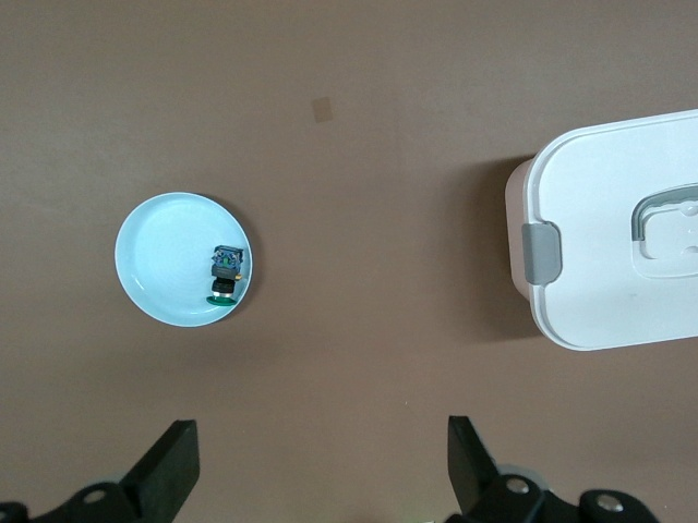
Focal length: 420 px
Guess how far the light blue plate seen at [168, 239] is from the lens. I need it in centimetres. 58.3 cm or so.
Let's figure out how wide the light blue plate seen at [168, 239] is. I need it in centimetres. Looks like 18.5 cm.
